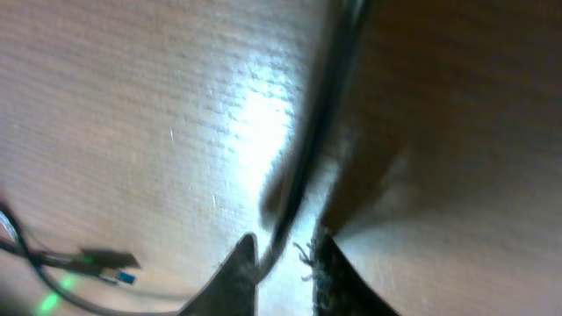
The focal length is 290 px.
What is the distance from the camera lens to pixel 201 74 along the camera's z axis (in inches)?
3.07

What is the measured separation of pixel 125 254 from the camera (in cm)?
14.9

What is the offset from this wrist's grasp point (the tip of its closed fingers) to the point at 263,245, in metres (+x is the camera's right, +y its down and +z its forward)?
(-0.005, 0.000, 0.016)

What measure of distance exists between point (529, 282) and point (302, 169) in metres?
0.076

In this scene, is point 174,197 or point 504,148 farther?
point 174,197

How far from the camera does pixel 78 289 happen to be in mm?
199

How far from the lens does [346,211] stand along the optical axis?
9.0 cm

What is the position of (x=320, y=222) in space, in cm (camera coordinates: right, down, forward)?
(1.4, 2.2, 9.6)

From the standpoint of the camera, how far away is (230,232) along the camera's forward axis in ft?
0.368

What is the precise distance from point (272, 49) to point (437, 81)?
0.038 metres

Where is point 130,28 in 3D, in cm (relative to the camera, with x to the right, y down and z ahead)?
(-4.0, -3.5, 7.7)

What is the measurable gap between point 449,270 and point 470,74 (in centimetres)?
6.4

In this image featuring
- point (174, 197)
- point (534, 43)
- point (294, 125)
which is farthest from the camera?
point (174, 197)

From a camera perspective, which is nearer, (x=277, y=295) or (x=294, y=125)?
(x=294, y=125)

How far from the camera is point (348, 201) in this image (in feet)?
0.287

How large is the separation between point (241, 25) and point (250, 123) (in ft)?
0.085

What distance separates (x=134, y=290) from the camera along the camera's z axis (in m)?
0.171

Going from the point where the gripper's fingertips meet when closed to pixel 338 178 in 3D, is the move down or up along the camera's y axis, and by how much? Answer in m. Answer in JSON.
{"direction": "up", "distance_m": 0.028}

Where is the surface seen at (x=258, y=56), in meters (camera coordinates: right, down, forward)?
(-0.005, -0.025, 0.071)

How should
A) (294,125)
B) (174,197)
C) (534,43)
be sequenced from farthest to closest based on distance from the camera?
(174,197) → (294,125) → (534,43)

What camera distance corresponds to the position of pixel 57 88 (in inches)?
3.81

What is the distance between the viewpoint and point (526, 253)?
0.080m

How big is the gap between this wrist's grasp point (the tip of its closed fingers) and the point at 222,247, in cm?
3.4

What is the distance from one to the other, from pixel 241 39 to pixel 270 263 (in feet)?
0.285

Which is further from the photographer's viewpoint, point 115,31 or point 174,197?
point 174,197

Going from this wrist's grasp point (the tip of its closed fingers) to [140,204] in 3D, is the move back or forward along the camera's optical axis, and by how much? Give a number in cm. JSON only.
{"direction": "forward", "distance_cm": 2.5}

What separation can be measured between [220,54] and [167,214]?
2.93 inches
